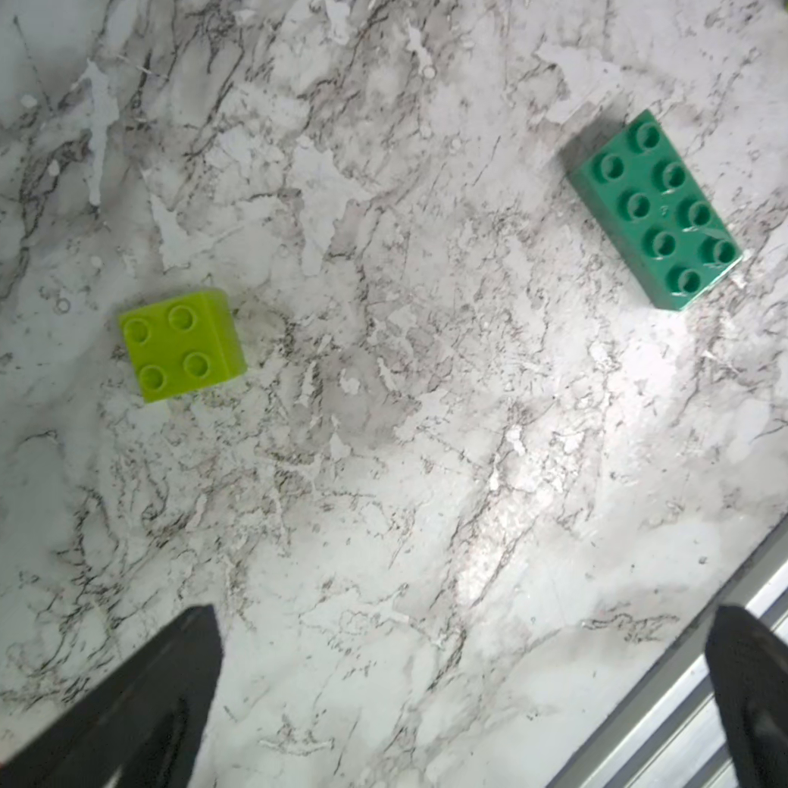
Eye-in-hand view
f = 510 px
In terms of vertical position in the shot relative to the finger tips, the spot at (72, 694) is further down.
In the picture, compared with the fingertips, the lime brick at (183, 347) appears higher.
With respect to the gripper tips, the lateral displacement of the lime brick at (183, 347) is 0.094 m to the left.
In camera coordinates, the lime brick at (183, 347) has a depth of 0.176 m.
